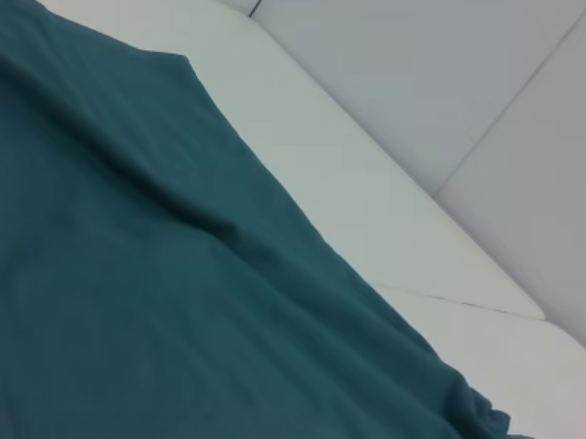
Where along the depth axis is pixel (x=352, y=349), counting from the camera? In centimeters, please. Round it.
I'd say 53 cm.
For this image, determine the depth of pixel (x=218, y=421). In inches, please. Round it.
Pixel (x=218, y=421) sits about 15 in away.
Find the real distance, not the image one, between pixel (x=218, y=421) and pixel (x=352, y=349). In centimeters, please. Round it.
Estimated: 16 cm.
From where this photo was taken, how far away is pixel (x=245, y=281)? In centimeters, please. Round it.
It's roughly 51 cm from the lens.
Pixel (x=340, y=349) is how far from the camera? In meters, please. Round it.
It's roughly 0.51 m from the lens.
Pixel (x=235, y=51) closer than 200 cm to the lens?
Yes.
